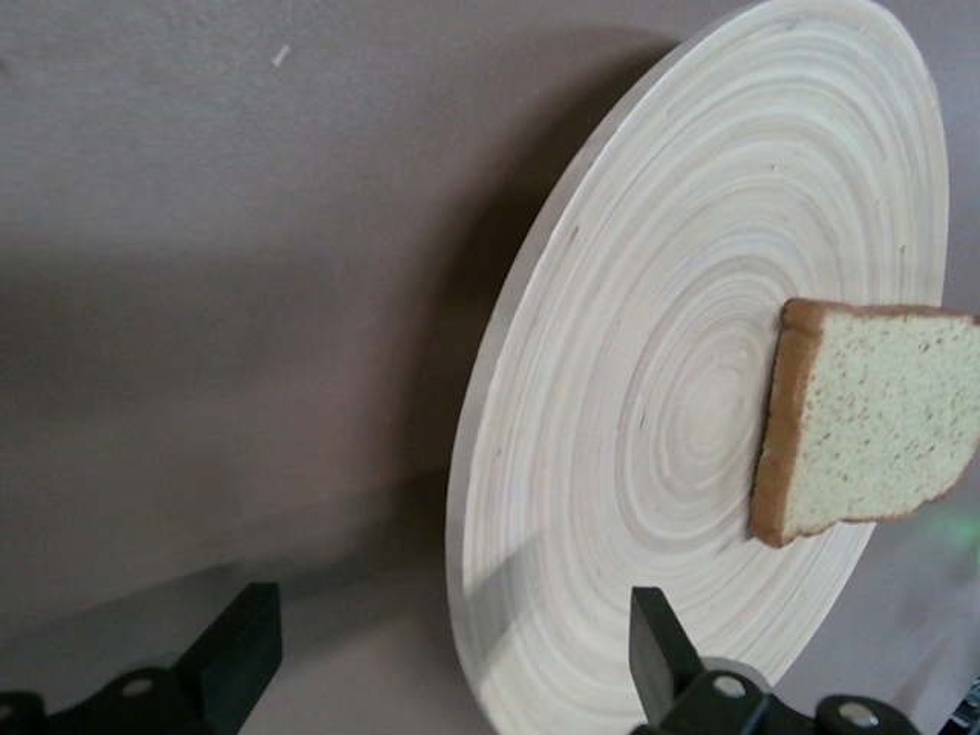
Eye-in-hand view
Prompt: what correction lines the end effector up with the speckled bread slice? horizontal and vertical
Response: 18.9cm right and 2.6cm up to line up with the speckled bread slice.

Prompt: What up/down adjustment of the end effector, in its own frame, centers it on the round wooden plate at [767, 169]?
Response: Offset is 13.1cm up.

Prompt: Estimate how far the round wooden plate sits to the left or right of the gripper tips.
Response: Close to 10.9cm right.

